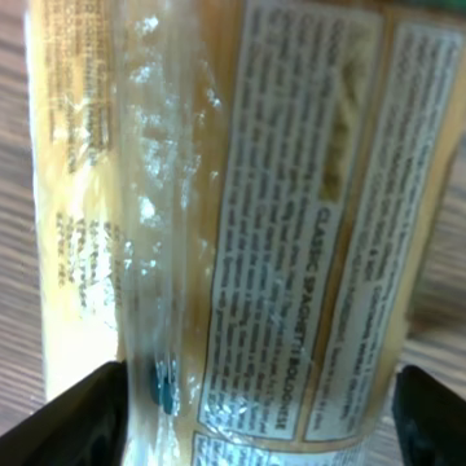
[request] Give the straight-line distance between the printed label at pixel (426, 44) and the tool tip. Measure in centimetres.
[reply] Approximately 7.5 cm
